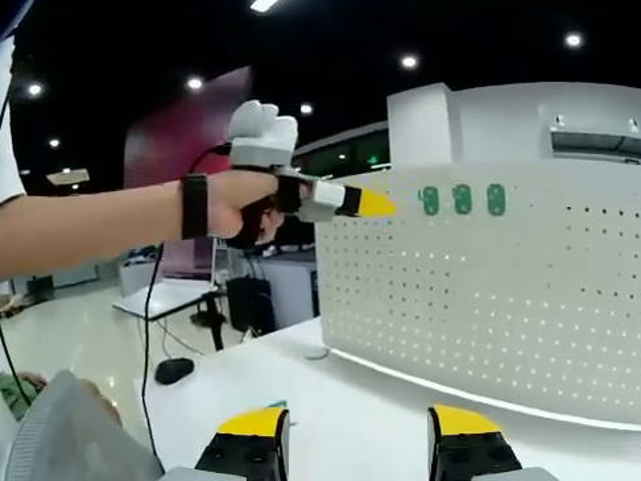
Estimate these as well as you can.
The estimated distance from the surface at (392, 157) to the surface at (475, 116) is 104 centimetres.
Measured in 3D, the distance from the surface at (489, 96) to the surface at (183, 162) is 294 centimetres.
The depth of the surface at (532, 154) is 202 centimetres.
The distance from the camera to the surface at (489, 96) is 227 centimetres.
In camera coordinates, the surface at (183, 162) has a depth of 75 centimetres.
